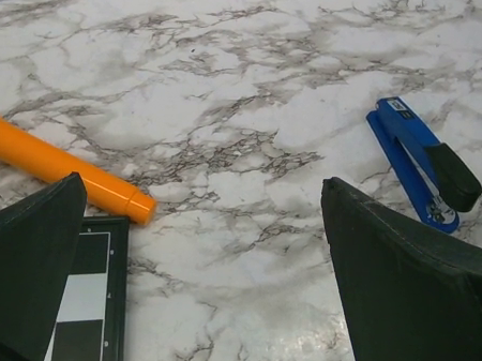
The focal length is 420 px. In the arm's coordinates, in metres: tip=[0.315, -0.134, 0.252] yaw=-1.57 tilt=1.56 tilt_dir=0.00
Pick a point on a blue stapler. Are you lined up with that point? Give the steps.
Blue stapler: at (407, 141)
Going straight down, the gripper lands at: (189, 346)
Error right in the picture ≈ 0.209 m
Error up in the picture ≈ 0.182 m
Picture right, in the arm's axes = (cos(yaw), sin(yaw)) = (cos(-1.57), sin(-1.57)) = (0.001, -1.000)
Picture up, in the arm's axes = (-sin(yaw), cos(yaw)) = (1.000, 0.001)
Move = error right × picture right + error up × picture up = 0.209 × (0.001, -1.000) + 0.182 × (1.000, 0.001) = (0.182, -0.209) m
New position = tip + move = (0.315, -0.134) + (0.182, -0.209) = (0.497, -0.343) m
Length of the move = √(0.182² + (-0.209)²) = 0.277 m
Lined up (within 0.02 m)? 0.277 ≥ 0.02, so no
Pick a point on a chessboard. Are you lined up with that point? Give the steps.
Chessboard: at (84, 358)
Going straight down, the gripper lands at: (189, 346)
Error right in the picture ≈ -0.076 m
Error up in the picture ≈ -0.014 m
Picture right, in the arm's axes = (cos(yaw), sin(yaw)) = (cos(-1.57), sin(-1.57)) = (0.001, -1.000)
Picture up, in the arm's axes = (-sin(yaw), cos(yaw)) = (1.000, 0.001)
Move = error right × picture right + error up × picture up = -0.076 × (0.001, -1.000) + (-0.014) × (1.000, 0.001) = (-0.014, 0.076) m
New position = tip + move = (0.315, -0.134) + (-0.014, 0.076) = (0.301, -0.058) m
Length of the move = √((-0.014)² + 0.076²) = 0.077 m
Lined up (within 0.02 m)? 0.077 ≥ 0.02, so no
